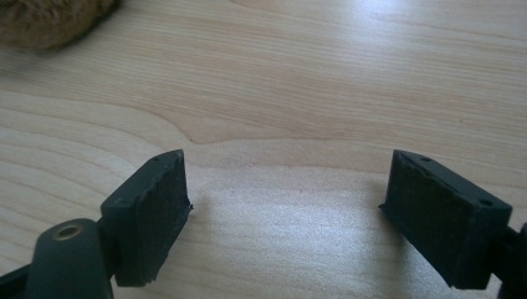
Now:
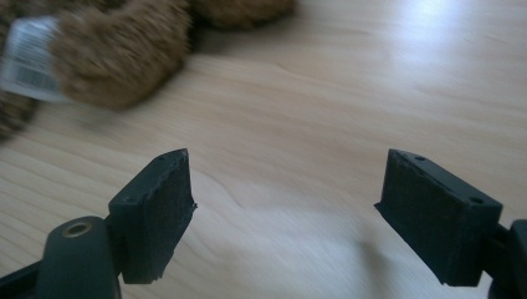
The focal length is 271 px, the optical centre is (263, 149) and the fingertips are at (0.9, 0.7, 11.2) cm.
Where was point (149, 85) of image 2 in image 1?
[82, 25]
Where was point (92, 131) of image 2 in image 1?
[12, 79]
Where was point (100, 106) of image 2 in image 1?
[20, 50]
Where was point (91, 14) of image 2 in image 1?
out of view
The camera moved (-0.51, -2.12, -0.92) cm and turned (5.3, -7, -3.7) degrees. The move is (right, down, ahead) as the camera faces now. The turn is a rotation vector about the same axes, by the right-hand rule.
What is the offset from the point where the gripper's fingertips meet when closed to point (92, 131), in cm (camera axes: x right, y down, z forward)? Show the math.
In image 1: (12, 79)
Lens distortion: small
With the camera's turn undone = (12, 79) rotated by (-5.3, 7, 3.7) degrees = (75, 97)
Shift in y = 97 - 131 = -34 px
Pixels from centre = 97 - 149 = -52 px
Depth = (focal length × move down - pixels from centre × move ahead) / shift = (271 × (-2.12) - (-52) × (-0.92)) / (-34) = (-574.52 - 47.84) / (-34) = -622.36 / (-34) = 18.3 cm
Right of the camera = (x - centre x) × depth / focal length = (92 - 263) × 18.3 / 271 = -11.5 cm
Down from the camera = (y - centre y) × depth / focal length = (131 - 149) × 18.3 / 271 = -1.2 cm
From the fingertips = (right, down, depth) - fingertips = (-11.5, -1.2, 18.3) - (0.9, 0.7, 11.2) = (-12.4, -1.9, 7.1) cm
Would the fingertips close on that exact spot? no
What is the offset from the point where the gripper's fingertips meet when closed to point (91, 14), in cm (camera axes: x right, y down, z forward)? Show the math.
In image 1: out of view, so can't triangulate
Depth ≈ 15.6 cm
Right of the camera = (x - centre x) × depth / focal length = (91 - 263) × 15.6 / 271 = -9.9 cm
Down from the camera = (y - centre y) × depth / focal length = (14 - 149) × 15.6 / 271 = -7.8 cm
From the fingertips = (right, down, depth) - fingertips = (-9.9, -7.8, 15.6) - (0.9, 0.7, 11.2) = (-10.8, -8.5, 4.4) cm
Would the fingertips close on that exact spot? no
